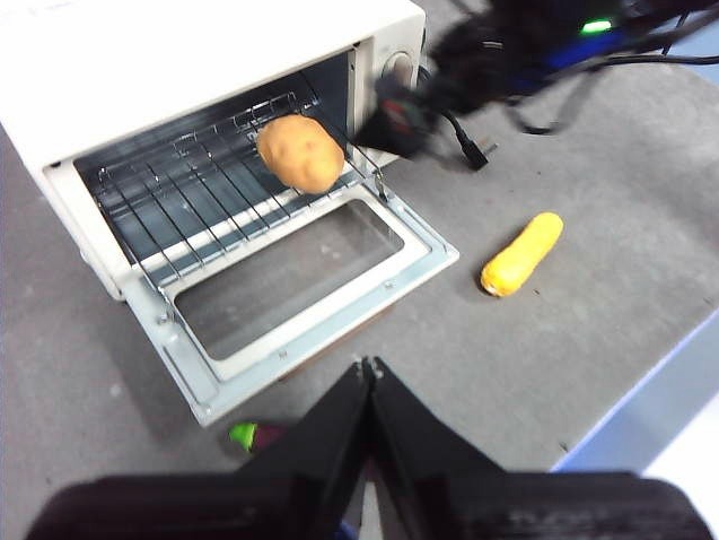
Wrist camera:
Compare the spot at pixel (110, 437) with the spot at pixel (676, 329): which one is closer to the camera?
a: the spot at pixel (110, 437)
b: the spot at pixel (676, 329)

a

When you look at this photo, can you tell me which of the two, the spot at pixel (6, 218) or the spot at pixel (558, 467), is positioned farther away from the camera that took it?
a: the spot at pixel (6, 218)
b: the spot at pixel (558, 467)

a

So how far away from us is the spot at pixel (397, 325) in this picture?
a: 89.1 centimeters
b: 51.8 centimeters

b

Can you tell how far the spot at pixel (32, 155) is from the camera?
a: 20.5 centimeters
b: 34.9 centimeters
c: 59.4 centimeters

b

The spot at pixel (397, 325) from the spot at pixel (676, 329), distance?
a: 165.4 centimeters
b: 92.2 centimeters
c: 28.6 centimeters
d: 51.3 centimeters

c

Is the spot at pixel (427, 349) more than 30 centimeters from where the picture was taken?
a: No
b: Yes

b

